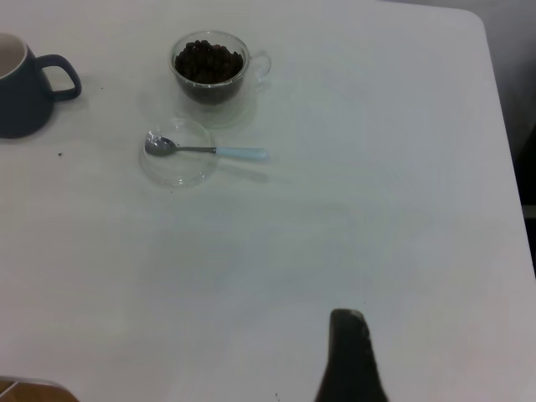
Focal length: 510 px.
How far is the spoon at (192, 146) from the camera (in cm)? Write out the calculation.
Physical size ≈ 13.6 cm
Endpoints: (145, 145), (266, 150)
Size in pixels = √((266 - 145)² + (150 - 145)²) = 121 px
Distance = focal length × physical size / size in pixels = 510 × 13.6 / 121 = 57.3 cm
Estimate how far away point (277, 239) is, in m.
0.518
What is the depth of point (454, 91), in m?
0.639
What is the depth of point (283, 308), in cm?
47.9
